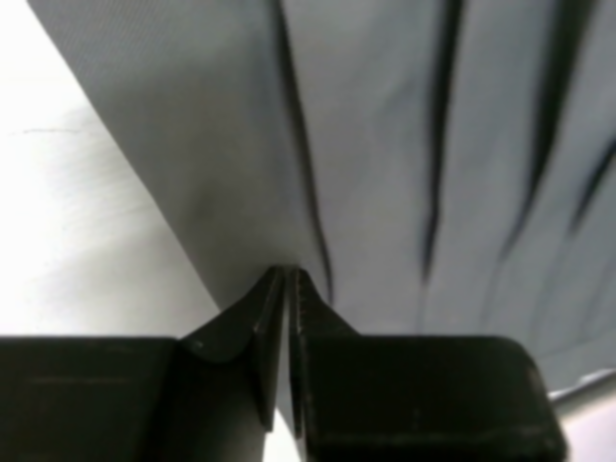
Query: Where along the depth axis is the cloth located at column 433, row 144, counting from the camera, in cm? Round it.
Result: 15 cm
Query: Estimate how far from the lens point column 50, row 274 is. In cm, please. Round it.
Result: 13 cm
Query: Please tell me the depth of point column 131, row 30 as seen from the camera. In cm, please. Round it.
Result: 10 cm
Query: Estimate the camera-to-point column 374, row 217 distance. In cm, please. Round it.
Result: 16 cm
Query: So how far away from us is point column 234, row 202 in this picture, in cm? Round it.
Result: 14 cm
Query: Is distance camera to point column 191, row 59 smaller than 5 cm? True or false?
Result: false
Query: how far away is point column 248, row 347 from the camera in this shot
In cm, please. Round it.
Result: 8 cm
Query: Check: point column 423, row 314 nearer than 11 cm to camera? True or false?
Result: false
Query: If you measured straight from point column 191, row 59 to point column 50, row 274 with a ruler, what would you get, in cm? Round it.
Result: 9 cm
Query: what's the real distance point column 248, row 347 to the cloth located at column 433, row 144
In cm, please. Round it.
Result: 11 cm
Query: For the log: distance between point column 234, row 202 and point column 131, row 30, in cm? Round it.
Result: 6 cm
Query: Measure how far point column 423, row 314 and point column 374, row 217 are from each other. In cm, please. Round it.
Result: 7 cm
